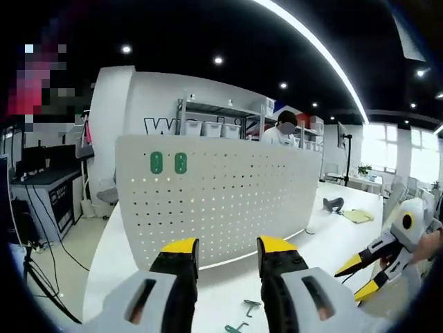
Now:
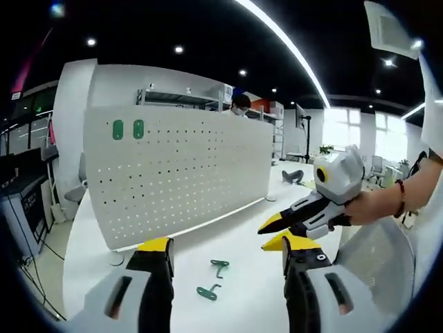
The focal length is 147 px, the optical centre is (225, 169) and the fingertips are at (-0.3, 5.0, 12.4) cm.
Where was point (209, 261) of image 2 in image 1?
[241, 300]
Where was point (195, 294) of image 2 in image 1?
[221, 330]
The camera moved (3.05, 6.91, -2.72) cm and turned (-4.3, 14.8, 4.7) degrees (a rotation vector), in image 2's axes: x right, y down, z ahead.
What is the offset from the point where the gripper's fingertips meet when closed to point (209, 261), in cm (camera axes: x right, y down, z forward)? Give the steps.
Match in image 1: (241, 300)
Lens distortion: too large to triangulate
Depth by eye ≈ 31.0 cm
Right of the camera ≈ -3.9 cm
Down from the camera ≈ 22.7 cm
From the fingertips = (right, down, depth) - fingertips = (-3.9, 22.7, 31.0) - (-0.3, 5.0, 12.4) = (-3.6, 17.7, 18.6) cm
Would closing now pinch that exact spot? no
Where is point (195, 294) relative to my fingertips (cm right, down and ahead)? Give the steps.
Match in image 1: (221, 330)
Lens distortion: too large to triangulate
Depth by eye ≈ 21.0 cm
Right of the camera ≈ -6.0 cm
Down from the camera ≈ 24.9 cm
From the fingertips = (right, down, depth) - fingertips = (-6.0, 24.9, 21.0) - (-0.3, 5.0, 12.4) = (-5.7, 19.9, 8.6) cm
Would closing now pinch that exact spot? no
